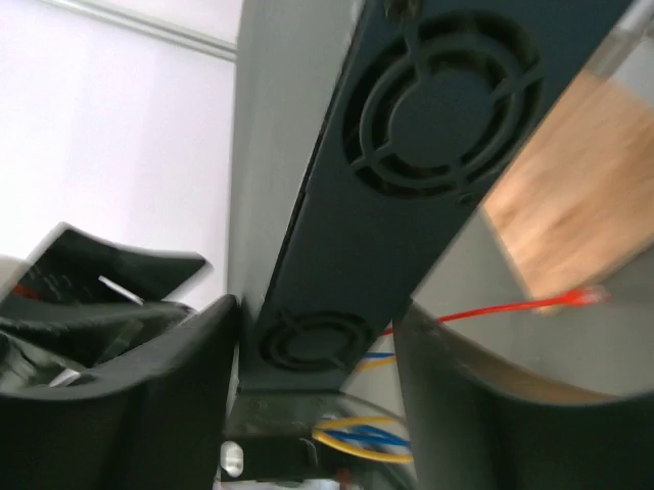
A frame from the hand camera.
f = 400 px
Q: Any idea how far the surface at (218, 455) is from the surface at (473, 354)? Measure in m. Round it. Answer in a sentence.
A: In the real scene, the surface at (218, 455) and the surface at (473, 354) are separated by 0.08 meters, point to point.
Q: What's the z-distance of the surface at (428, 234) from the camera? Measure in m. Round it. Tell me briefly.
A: The surface at (428, 234) is at a depth of 0.10 meters.
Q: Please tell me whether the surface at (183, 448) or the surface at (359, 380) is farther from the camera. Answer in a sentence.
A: Looking at the surface at (183, 448) and the surface at (359, 380), the one further back is the surface at (359, 380).
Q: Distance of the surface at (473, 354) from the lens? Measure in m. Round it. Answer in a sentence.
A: The image puts the surface at (473, 354) at a depth of 0.09 meters.
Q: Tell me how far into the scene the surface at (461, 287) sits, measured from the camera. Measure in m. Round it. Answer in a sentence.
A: The distance between the lens and the surface at (461, 287) is 0.49 meters.
